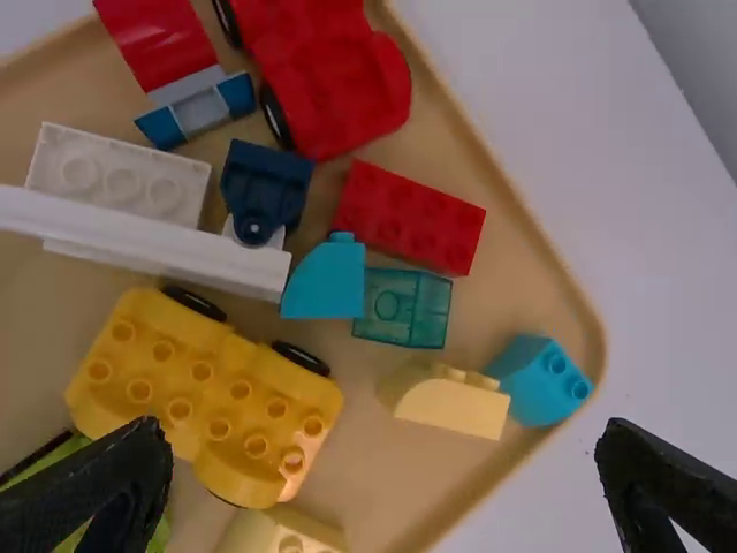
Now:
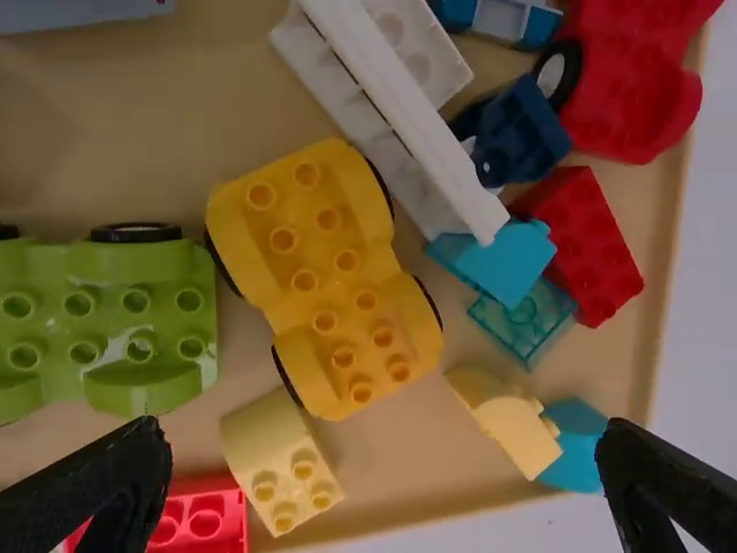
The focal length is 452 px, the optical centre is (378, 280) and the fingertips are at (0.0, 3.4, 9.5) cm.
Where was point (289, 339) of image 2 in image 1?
[200, 461]
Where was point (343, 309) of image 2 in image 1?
[227, 409]
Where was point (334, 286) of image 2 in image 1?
[206, 396]
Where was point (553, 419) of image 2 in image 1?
[490, 374]
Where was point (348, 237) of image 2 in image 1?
[187, 354]
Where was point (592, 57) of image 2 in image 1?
[282, 85]
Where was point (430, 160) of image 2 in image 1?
[190, 262]
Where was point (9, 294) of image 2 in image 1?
out of view
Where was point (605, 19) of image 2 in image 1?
[280, 46]
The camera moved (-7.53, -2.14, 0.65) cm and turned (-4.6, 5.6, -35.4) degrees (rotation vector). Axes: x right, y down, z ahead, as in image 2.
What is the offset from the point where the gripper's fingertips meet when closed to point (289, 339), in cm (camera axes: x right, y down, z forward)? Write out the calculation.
In image 1: (200, 461)
Lens distortion: small
Without the rotation = (200, 461) rotated by (4.6, -5.6, 35.4) degrees = (88, 278)
Shift in x = 88 - 289 = -201 px
Pixels from centre = 88 - 378 = -290 px
Depth = (focal length × move right - pixels from centre × move ahead) / shift = (452 × (-7.53) - (-290) × 0.65) / (-201) = (-3403.56 - (-188.5)) / (-201) = -3215.06 / (-201) = 16.0 cm
Right of the camera = (x - centre x) × depth / focal length = (289 - 378) × 16.0 / 452 = -3.2 cm
Down from the camera = (y - centre y) × depth / focal length = (339 - 280) × 16.0 / 452 = 2.1 cm
Offset = (right, down, depth) - fingertips = (-3.2, 2.1, 16.0) - (0.0, 3.4, 9.5) = (-3.2, -1.3, 6.5) cm
Between the fingers? no
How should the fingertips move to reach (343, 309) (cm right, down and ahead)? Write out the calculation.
In image 1: (227, 409)
Lens distortion: small
Without the rotation = (227, 409) rotated by (4.6, -5.6, 35.4) degrees = (142, 250)
Shift in x = 142 - 343 = -201 px
Pixels from centre = 142 - 378 = -236 px
Depth = (focal length × move right - pixels from centre × move ahead) / shift = (452 × (-7.53) - (-236) × 0.65) / (-201) = (-3403.56 - (-153.4)) / (-201) = -3250.16 / (-201) = 16.2 cm
Right of the camera = (x - centre x) × depth / focal length = (343 - 378) × 16.2 / 452 = -1.3 cm
Down from the camera = (y - centre y) × depth / focal length = (309 - 280) × 16.2 / 452 = 1.0 cm
Offset = (right, down, depth) - fingertips = (-1.3, 1.0, 16.2) - (0.0, 3.4, 9.5) = (-1.3, -2.4, 6.7) cm
Between the fingers? no
